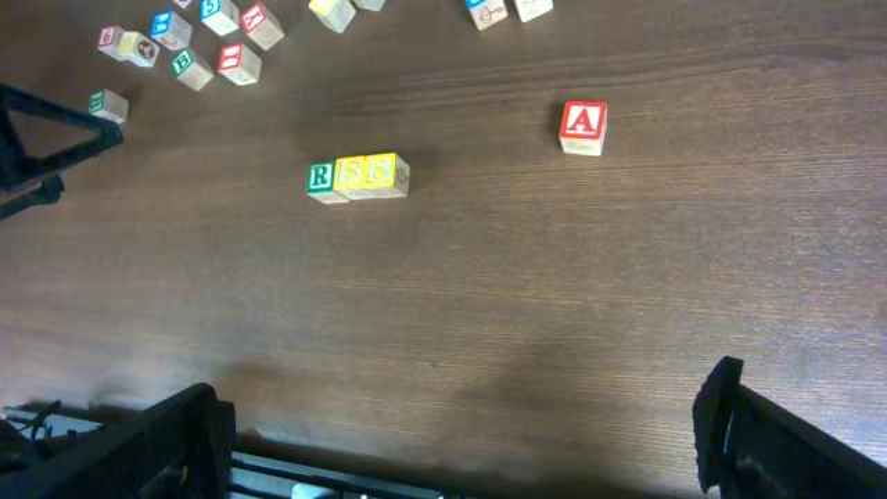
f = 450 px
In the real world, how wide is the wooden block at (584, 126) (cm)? Just about 3.2 cm.
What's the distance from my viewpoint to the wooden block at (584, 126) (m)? About 0.338 m from the camera.
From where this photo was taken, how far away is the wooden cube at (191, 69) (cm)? Roughly 52.3 cm.
